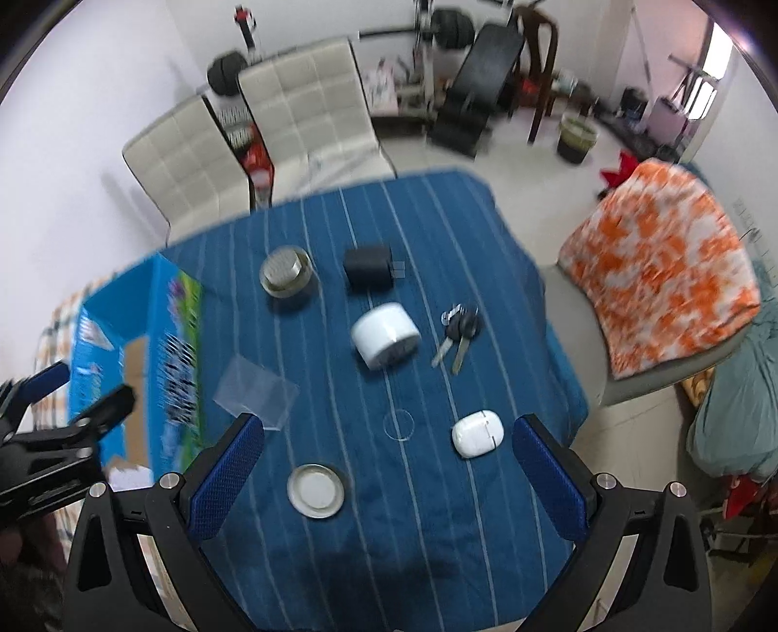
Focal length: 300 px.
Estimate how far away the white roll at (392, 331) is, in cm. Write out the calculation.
Physical span ≈ 6.7 cm
Opposite edges: (357, 351), (412, 320)
Span in pixels = sqrt((412 - 357)^2 + (351 - 320)^2) = 63 px
Depth = focal length * physical span / span in pixels = 300 * 6.7 / 63 = 31.9 cm
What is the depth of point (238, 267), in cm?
42.5
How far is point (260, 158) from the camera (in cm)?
136.9
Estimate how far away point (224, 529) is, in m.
0.295
